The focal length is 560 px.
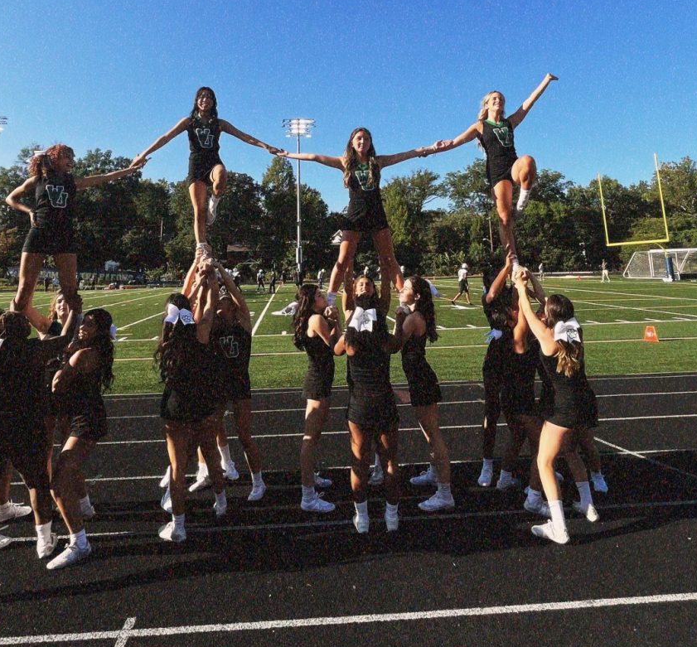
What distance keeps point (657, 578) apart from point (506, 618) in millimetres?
1358

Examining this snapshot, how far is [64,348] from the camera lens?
192 inches

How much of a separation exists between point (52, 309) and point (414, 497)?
426 centimetres

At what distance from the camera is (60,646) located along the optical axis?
142 inches

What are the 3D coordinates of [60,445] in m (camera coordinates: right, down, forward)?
(-4.19, 1.75, 8.06)

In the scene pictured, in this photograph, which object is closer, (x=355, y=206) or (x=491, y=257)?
(x=355, y=206)

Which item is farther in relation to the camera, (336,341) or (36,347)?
(336,341)

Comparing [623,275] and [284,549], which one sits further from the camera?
[623,275]

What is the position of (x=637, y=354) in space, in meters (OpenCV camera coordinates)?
(7.69, 0.78, 15.58)

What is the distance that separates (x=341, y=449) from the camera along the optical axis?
7.98 metres

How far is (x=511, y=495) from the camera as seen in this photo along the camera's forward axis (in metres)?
6.14

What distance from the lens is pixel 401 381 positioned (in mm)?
13171

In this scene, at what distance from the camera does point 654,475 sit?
675 centimetres

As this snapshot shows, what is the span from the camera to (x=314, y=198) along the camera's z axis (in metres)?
67.7

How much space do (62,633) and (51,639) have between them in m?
0.08

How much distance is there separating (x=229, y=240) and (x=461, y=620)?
61.7 m

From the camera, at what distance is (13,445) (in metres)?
4.15

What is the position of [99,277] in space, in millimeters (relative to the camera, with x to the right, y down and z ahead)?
(-29211, -5386, 63540)

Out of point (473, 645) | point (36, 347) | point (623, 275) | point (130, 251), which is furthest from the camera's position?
point (130, 251)

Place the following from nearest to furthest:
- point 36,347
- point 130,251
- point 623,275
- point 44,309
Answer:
point 36,347 < point 44,309 < point 623,275 < point 130,251

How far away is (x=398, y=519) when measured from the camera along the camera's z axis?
5.27 m

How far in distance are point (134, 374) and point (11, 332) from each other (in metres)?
9.99

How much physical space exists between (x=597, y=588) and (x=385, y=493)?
5.78ft
